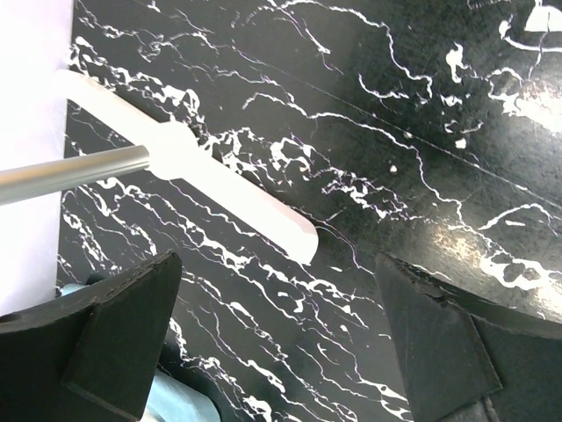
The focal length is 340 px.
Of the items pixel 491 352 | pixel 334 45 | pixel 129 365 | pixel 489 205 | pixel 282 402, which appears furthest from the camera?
pixel 282 402

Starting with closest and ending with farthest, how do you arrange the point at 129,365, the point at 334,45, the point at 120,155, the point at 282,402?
the point at 129,365 → the point at 334,45 → the point at 120,155 → the point at 282,402

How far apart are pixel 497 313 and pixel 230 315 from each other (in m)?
0.343

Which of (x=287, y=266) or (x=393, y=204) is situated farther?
(x=287, y=266)

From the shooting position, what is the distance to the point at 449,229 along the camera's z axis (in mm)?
252

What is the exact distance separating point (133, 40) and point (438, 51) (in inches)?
12.07

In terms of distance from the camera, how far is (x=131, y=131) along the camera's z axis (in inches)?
14.42

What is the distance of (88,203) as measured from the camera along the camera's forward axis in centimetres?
48.1

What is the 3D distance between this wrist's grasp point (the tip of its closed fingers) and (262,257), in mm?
201

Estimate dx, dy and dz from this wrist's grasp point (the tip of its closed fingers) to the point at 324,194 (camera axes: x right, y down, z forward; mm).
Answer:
(38, -36, 147)

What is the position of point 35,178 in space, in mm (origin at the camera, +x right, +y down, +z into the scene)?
(-180, -26, 247)

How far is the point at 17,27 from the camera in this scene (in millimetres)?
366

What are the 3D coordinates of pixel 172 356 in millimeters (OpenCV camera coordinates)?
(-152, 197, 473)

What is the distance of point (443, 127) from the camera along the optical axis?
9.34 inches

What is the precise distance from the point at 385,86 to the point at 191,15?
197 millimetres

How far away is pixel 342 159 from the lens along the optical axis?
0.280m

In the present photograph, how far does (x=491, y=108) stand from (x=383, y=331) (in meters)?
0.196

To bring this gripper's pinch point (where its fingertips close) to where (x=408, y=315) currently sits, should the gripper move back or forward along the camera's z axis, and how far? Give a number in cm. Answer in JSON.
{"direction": "back", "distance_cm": 3.6}

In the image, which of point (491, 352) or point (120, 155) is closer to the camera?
point (491, 352)

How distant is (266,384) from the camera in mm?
393

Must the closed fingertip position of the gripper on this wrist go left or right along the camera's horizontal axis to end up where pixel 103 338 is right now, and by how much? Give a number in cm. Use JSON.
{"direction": "left", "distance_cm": 4.3}

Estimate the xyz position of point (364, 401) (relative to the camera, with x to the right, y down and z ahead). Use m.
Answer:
(0.080, 0.181, 0.330)

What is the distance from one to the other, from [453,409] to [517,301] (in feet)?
0.662

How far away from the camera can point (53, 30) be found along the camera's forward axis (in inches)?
15.53

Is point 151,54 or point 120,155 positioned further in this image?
point 151,54

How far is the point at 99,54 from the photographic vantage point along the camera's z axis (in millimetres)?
393

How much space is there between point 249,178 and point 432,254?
17.5 cm
